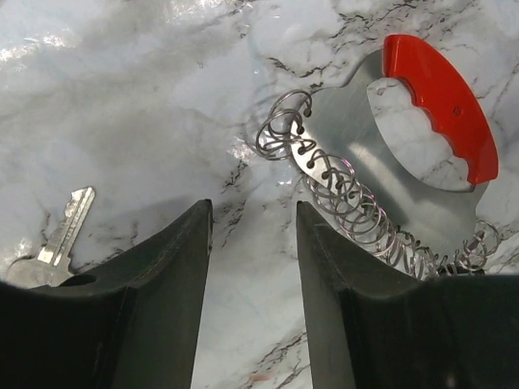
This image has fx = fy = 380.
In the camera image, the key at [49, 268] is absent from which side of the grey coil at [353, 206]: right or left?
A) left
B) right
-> B
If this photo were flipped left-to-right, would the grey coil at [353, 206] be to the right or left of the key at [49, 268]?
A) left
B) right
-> A
